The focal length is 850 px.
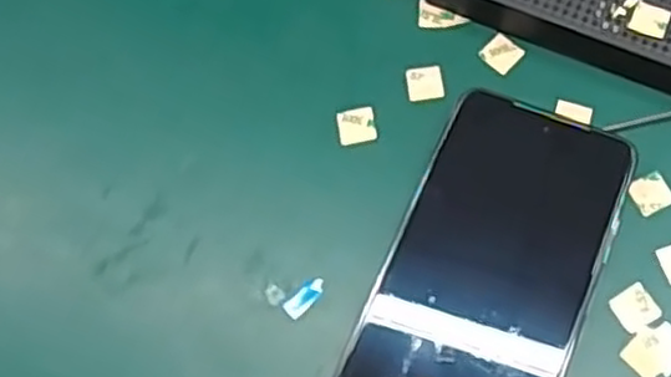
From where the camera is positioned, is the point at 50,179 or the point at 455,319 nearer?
the point at 455,319

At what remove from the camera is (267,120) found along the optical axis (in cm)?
37.9

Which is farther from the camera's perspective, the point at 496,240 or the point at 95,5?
the point at 95,5

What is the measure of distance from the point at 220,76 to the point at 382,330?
0.453 ft

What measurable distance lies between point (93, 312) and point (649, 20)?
257mm

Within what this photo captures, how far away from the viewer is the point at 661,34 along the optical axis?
34.4cm

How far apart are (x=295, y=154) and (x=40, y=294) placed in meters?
0.11

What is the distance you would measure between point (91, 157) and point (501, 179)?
0.17 meters

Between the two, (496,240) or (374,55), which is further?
(374,55)

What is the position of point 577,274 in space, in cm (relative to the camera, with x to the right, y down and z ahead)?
(9.2, 3.3, 32.0)

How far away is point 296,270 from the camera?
0.35m

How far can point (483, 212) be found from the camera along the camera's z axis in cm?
33.6

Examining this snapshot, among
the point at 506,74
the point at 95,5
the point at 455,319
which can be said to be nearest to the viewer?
the point at 455,319

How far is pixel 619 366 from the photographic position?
31.7cm

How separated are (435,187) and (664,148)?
0.323 ft

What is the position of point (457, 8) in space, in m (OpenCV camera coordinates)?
(0.055, -0.082, 0.379)

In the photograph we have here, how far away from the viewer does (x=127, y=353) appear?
35.2 centimetres

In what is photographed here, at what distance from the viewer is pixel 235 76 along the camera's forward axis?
38.8cm

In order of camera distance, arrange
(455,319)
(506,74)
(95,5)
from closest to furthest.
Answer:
1. (455,319)
2. (506,74)
3. (95,5)

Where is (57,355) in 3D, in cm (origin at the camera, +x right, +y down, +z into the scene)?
(-10.4, 6.3, 35.5)

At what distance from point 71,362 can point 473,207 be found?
16.5 centimetres

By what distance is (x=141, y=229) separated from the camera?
0.37 meters

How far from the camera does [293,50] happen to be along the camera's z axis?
0.39 meters
